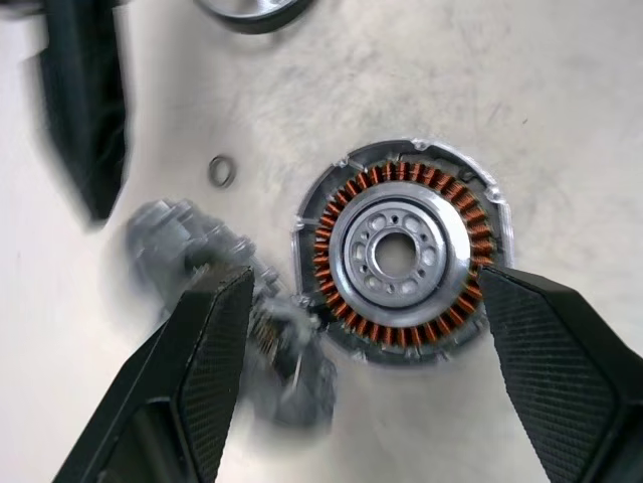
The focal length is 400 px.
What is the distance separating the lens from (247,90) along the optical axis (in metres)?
0.21

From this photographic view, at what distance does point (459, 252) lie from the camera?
15.7 centimetres

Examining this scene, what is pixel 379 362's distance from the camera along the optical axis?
0.569ft

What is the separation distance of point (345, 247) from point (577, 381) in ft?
0.38

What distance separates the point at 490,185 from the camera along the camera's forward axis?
157mm

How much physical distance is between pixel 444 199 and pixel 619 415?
0.11 m

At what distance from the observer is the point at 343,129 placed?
18.6cm

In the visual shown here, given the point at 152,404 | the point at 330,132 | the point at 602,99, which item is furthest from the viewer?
the point at 330,132

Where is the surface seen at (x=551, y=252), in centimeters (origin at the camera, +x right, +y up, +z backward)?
(8.5, -0.3, -14.6)

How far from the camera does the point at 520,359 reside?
0.08 m

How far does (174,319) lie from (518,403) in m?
0.07

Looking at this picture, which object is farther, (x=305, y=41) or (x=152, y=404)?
(x=305, y=41)

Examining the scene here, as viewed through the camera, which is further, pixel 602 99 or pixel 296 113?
pixel 296 113

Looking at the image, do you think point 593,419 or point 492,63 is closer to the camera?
point 593,419

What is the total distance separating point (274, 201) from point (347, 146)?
0.05m

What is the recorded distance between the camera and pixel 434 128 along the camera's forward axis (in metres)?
0.17

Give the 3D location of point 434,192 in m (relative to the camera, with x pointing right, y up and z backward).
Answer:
(0.046, 0.020, -0.161)

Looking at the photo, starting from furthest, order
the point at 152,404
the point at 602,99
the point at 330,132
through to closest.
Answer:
1. the point at 330,132
2. the point at 602,99
3. the point at 152,404

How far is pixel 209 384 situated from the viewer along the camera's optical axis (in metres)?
0.07

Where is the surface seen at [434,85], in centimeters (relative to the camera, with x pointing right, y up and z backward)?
(4.8, 6.7, -16.7)

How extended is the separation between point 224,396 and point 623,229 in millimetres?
141

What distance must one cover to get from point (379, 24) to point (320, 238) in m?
0.10

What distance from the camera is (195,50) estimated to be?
8.98 inches
